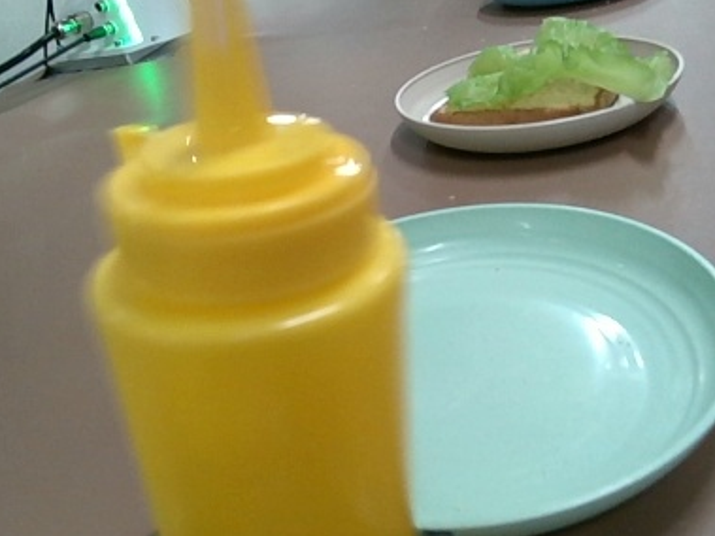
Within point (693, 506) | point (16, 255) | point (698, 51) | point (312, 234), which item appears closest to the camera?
point (312, 234)

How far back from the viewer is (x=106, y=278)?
0.105 metres

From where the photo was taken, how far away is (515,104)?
19.31 inches

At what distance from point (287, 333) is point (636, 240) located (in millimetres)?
251

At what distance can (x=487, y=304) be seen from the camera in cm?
32.1

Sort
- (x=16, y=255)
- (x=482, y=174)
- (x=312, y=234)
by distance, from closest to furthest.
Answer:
(x=312, y=234)
(x=482, y=174)
(x=16, y=255)

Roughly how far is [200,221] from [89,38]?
1.066 metres

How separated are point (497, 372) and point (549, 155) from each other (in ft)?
0.742

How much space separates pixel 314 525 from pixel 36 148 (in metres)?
0.704

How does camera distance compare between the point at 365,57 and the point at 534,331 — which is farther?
the point at 365,57

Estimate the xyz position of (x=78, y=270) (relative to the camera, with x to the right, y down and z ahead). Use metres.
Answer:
(-0.173, 0.002, 0.452)

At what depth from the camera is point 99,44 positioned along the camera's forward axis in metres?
1.047

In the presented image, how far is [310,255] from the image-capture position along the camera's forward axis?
0.098 metres

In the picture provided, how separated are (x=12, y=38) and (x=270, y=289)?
54.64 inches

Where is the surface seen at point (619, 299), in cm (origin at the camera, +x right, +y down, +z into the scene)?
(10.9, 1.3, 30.1)

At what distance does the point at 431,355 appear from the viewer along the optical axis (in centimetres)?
29.8

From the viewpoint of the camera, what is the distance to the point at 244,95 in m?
0.098

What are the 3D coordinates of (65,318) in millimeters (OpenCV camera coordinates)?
(-162, 28, 403)

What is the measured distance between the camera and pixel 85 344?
1.228 ft

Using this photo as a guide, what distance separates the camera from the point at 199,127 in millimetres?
100

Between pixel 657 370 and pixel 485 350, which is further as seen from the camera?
pixel 485 350

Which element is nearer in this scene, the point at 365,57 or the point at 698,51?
the point at 698,51

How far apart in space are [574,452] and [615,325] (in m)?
0.072
